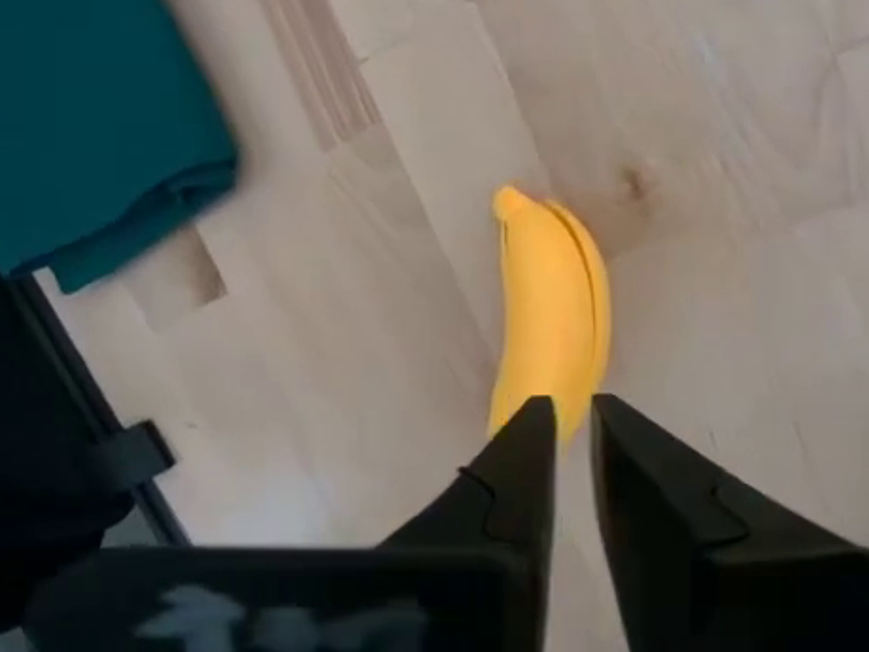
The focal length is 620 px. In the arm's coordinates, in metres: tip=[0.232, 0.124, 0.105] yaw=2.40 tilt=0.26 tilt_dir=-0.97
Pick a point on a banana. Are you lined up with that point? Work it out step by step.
Banana: pixel (552, 265)
Spot straight below the gripper: (625, 274)
Gap right in the picture ≈ -0.022 m
Gap up in the picture ≈ 0.007 m
Picture right, in the arm's axes = (cos(yaw), sin(yaw)) = (cos(2.40), sin(2.40)) = (-0.737, 0.675)
Picture up, in the arm's axes = (-sin(yaw), cos(yaw)) = (-0.675, -0.737)
Move = gap right * picture right + gap up * picture up = -0.022 * (-0.737, 0.675) + 0.007 * (-0.675, -0.737) = (0.011, -0.020) m
New position = tip + move = (0.232, 0.124) + (0.011, -0.020) = (0.243, 0.104) m
Length of the move = sqrt(0.011^2 + (-0.020)^2) = 0.023 m
Lined up (within 0.02 m)? 0.023 >= 0.02, so no
